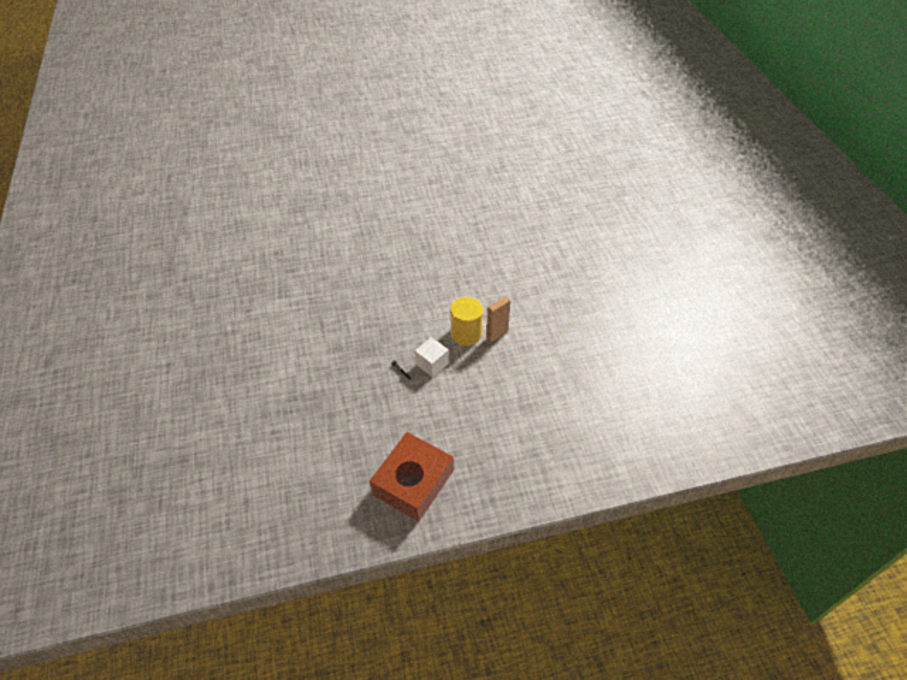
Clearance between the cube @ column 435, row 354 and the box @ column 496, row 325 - 6 cm
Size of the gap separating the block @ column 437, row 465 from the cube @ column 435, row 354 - 9 cm
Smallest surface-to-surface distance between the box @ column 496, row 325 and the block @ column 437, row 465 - 16 cm
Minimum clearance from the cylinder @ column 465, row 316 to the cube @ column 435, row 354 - 3 cm
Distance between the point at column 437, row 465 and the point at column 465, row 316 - 17 cm
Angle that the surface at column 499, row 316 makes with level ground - 89°
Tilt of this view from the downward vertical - 39°
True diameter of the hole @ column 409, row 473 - 3 cm
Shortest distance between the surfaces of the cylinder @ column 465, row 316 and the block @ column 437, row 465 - 14 cm
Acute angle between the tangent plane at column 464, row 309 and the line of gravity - 90°
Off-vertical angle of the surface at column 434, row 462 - 90°
